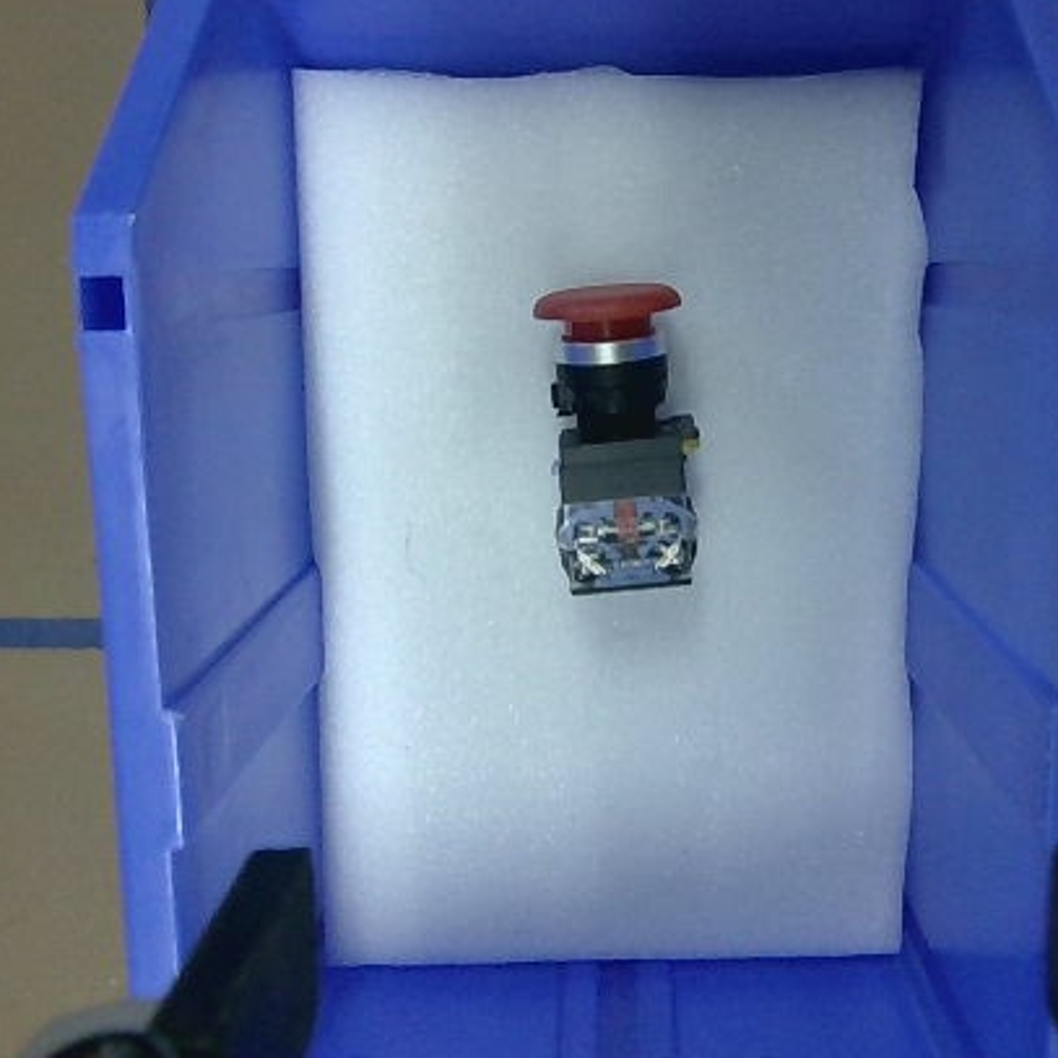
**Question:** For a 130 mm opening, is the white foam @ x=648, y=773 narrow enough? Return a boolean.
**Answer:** false

